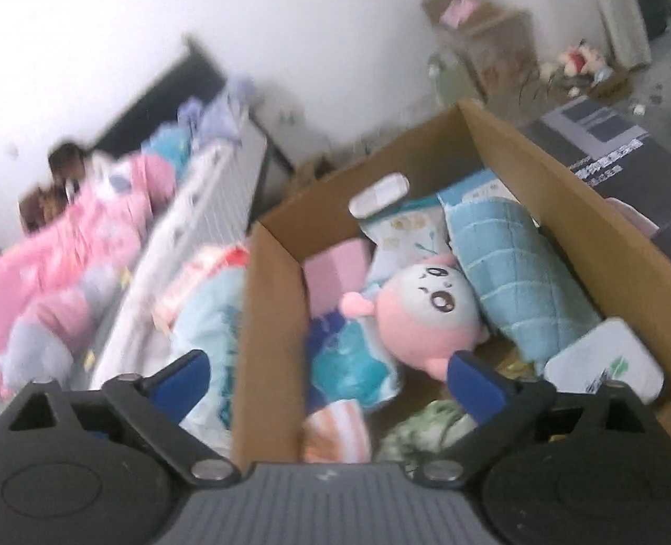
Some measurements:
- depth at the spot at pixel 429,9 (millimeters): 1496
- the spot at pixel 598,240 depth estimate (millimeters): 226
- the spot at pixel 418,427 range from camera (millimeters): 275
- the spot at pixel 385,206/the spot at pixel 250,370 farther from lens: spot at pixel 385,206
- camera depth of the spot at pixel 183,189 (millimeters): 1196
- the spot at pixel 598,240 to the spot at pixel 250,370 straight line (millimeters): 286
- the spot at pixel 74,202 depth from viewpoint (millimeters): 1298
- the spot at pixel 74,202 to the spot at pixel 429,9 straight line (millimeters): 1765
